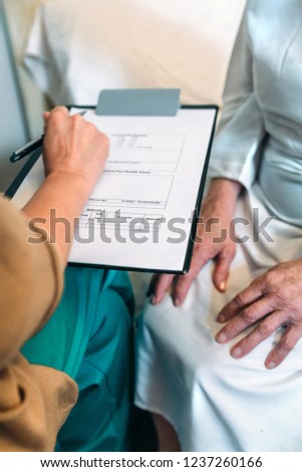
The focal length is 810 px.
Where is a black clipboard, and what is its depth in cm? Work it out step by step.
Position in the image: (195, 211)
Opposite edges: (8, 197), (201, 199)
Apparent size = √((201 − 8)² + (199 − 197)²) = 193 px
Physical size ≈ 26.0 cm
Depth = focal length × physical size / apparent size = 810 × 26.0 / 193 = 109.1 cm
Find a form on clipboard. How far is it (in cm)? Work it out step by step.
Position in the image: (139, 192)
Opposite edges: (81, 264), (210, 105)
Apparent size = √((210 − 81)² + (264 − 105)²) = 205 px
Physical size ≈ 26.8 cm
Depth = focal length × physical size / apparent size = 810 × 26.8 / 205 = 105.9 cm
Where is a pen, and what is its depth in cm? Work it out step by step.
Position in the image: (30, 147)
Opposite edges: (10, 161), (85, 110)
Apparent size = √((85 − 10)² + (161 − 110)²) = 91 px
Physical size ≈ 12.1 cm
Depth = focal length × physical size / apparent size = 810 × 12.1 / 91 = 107.7 cm
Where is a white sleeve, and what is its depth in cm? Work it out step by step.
Position in the image: (239, 118)
Opposite edges: (235, 178), (247, 9)
Apparent size = √((247 − 235)² + (178 − 9)²) = 169 px
Physical size ≈ 26.1 cm
Depth = focal length × physical size / apparent size = 810 × 26.1 / 169 = 125.1 cm
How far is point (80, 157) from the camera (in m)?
1.024
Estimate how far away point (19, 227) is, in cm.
77.7
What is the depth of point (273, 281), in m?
1.093
